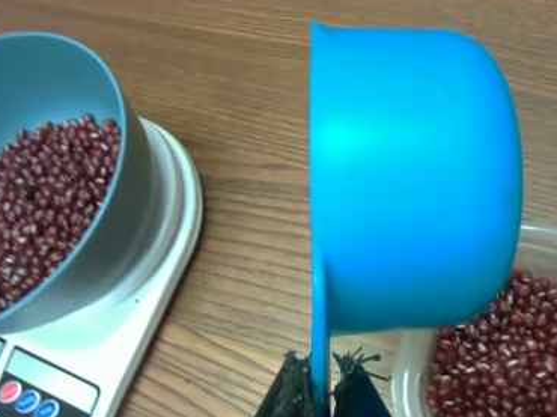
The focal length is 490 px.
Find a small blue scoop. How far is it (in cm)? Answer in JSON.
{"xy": [416, 140], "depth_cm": 10.0}
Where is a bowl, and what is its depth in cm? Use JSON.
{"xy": [20, 80], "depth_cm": 29.1}
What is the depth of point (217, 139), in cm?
34.6
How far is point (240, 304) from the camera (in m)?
0.298
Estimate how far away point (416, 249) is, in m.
0.103
